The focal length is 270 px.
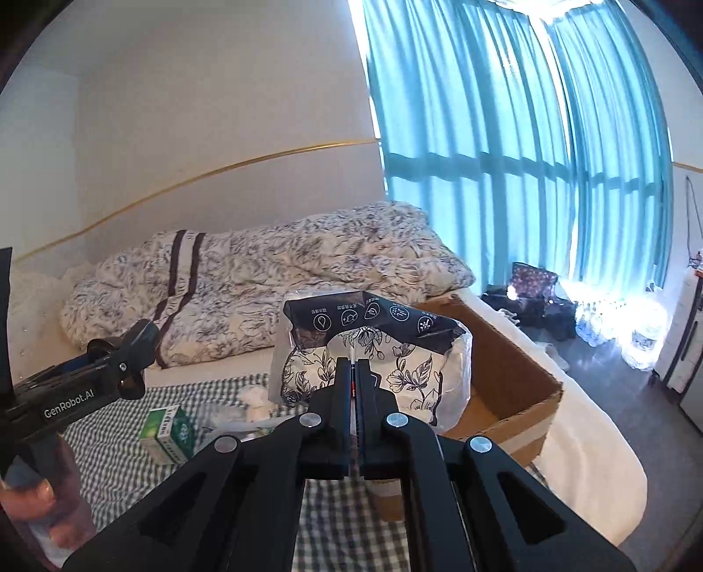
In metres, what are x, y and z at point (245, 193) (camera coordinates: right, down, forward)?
(-0.553, -0.534, 1.277)

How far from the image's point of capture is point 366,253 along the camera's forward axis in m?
0.853

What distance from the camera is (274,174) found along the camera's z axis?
49.79 inches

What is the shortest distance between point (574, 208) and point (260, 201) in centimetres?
225.7

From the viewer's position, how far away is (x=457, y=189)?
4.750ft

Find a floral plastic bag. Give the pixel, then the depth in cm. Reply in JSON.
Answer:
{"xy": [374, 352], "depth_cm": 13.6}

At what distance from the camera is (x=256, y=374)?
583 millimetres

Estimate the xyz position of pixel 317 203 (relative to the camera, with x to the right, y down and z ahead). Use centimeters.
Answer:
(-17.2, -47.8, 135.2)

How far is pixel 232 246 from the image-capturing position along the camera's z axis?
108.9cm

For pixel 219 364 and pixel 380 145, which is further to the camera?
pixel 380 145

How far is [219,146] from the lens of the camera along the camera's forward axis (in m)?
1.165

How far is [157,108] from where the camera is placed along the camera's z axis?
999mm

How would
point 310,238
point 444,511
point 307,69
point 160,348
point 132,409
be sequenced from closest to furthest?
point 444,511 → point 132,409 → point 160,348 → point 310,238 → point 307,69

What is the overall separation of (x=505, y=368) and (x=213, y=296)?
37.26 inches

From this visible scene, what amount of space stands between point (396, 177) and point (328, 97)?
59.2 cm

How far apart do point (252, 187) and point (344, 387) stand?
1.410 meters

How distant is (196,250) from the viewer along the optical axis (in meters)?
1.023

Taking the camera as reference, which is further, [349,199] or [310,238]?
[349,199]
